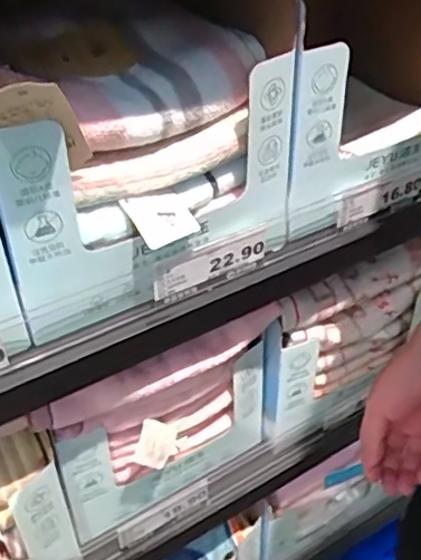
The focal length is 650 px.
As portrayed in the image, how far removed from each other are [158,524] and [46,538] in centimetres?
11.7

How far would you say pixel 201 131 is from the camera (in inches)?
16.60

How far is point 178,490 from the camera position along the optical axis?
64.6 cm

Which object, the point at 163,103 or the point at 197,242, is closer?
the point at 163,103

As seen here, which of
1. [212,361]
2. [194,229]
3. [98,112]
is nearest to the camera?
[98,112]

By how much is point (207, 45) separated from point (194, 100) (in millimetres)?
47

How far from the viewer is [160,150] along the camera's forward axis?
0.412 m

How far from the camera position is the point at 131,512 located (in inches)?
24.76

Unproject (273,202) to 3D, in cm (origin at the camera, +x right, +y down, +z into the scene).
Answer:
(4.5, -5.6, 46.3)

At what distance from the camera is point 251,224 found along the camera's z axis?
0.463m

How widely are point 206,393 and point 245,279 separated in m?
0.137

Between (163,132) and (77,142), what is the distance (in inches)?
2.29

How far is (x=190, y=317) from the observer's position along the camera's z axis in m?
0.460

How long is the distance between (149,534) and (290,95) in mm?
421

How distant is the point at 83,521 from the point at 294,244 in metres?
0.309

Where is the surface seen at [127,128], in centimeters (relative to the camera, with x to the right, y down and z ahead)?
(-4.9, -9.0, 38.2)

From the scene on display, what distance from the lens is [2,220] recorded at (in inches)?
14.42

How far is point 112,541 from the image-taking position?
602 millimetres

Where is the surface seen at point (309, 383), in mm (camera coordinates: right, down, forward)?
(96, 98, 636)

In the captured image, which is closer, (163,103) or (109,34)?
(163,103)

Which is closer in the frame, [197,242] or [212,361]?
[197,242]

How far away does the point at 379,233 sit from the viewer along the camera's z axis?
0.531 m

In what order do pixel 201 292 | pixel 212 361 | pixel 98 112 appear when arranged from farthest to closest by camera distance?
1. pixel 212 361
2. pixel 201 292
3. pixel 98 112
